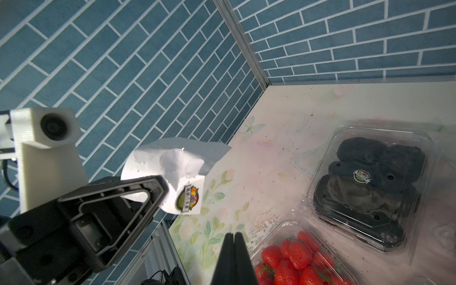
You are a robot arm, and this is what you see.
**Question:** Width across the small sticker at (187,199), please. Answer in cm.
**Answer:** 1.4cm

